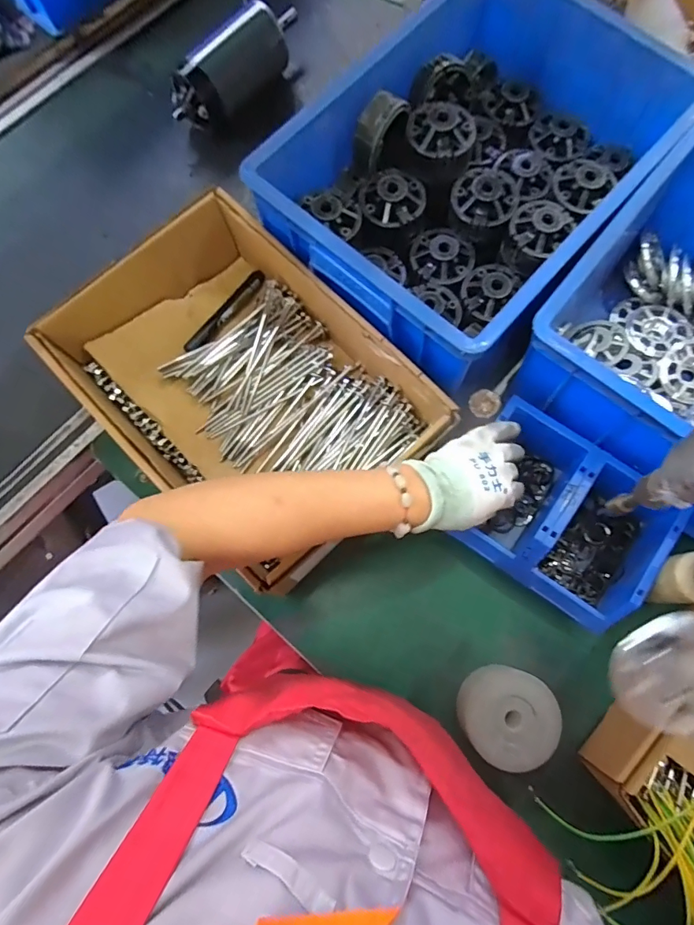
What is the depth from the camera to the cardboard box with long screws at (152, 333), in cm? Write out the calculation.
Opposite edges: (70, 296), (327, 553)
Physical span across the view ~ 39.6 cm
Apparent span = sqrt((327 - 70)**2 + (553 - 296)**2) = 363 px
Focal length ~ 460 px
Depth = focal length * physical span / apparent span = 460 * 39.6 / 363 = 50.2 cm
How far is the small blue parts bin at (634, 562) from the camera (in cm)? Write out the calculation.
Opposite edges: (629, 469), (545, 600)
Physical span across the view ~ 16.5 cm
Apparent span = sqrt((629 - 545)**2 + (600 - 469)**2) = 156 px
Depth = focal length * physical span / apparent span = 460 * 16.5 / 156 = 48.7 cm
